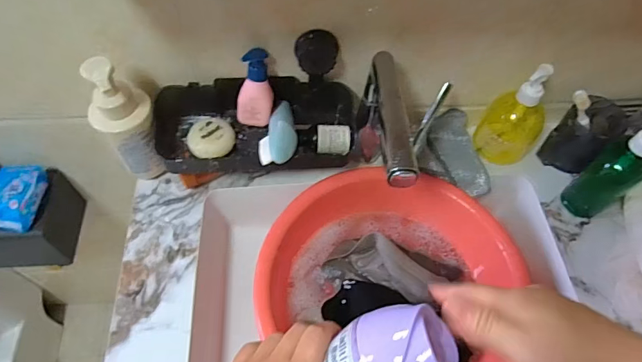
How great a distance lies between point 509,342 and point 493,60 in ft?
1.623

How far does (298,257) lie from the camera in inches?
26.32

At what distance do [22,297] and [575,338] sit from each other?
1315mm

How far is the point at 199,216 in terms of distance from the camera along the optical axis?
63.1cm

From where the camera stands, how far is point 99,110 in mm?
541

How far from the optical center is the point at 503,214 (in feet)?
2.358

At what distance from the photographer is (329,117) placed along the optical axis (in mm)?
655

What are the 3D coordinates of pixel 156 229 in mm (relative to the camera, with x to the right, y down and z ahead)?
(-234, 69, 614)

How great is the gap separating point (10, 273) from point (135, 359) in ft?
2.621

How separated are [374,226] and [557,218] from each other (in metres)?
0.278

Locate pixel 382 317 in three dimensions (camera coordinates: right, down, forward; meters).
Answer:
(0.043, 0.096, 0.303)

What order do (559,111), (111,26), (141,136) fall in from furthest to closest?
(559,111) > (141,136) > (111,26)

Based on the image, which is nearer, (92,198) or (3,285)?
(3,285)

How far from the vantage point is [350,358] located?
0.295 m

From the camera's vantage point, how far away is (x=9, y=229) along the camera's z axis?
2.188ft

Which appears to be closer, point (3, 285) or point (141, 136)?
point (141, 136)

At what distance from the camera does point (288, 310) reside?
615mm

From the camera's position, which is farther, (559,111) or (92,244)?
(92,244)

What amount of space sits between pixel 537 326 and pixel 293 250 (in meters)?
0.425

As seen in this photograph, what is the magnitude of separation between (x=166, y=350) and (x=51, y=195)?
1.302 ft

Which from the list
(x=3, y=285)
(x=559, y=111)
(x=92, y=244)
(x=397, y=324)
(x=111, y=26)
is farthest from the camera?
(x=92, y=244)

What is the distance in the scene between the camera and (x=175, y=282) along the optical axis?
57.3 centimetres

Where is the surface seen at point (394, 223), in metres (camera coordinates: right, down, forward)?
(0.122, 0.071, 0.713)
